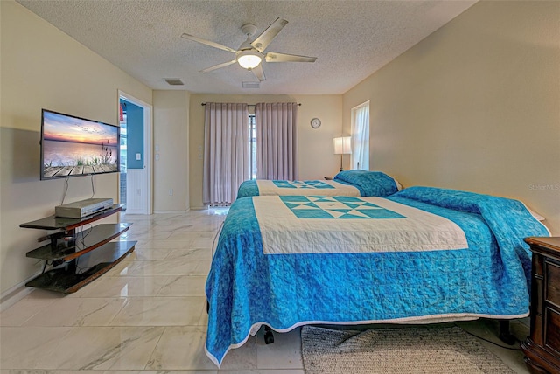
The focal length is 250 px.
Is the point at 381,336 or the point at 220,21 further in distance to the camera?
the point at 220,21

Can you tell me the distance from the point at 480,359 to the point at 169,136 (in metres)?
5.05

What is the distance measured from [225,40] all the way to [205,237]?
243cm

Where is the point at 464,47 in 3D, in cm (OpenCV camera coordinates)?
(160, -121, 216)

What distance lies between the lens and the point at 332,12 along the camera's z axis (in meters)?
2.17

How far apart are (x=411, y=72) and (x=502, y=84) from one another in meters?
1.17

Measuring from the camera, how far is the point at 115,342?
1.46 meters

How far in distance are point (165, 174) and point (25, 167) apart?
270 cm

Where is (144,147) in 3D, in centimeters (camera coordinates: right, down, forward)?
(-253, -75, 464)

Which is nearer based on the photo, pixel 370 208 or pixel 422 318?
pixel 422 318

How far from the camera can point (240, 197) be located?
9.59 feet

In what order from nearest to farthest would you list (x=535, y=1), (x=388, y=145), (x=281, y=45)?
(x=535, y=1)
(x=281, y=45)
(x=388, y=145)

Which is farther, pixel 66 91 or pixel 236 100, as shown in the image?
pixel 236 100

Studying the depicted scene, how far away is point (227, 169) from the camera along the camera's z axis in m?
5.02

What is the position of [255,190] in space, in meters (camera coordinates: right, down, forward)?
(-0.28, 0.04, 2.94)

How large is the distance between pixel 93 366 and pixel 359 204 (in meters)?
1.98

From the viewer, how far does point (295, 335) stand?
60.1 inches

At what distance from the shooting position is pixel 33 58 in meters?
2.18

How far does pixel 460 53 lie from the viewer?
2191 millimetres

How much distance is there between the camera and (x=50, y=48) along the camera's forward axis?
7.76ft

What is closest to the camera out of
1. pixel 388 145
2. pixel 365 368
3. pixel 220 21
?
pixel 365 368

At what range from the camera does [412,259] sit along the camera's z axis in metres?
1.32

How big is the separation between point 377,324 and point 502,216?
101 centimetres
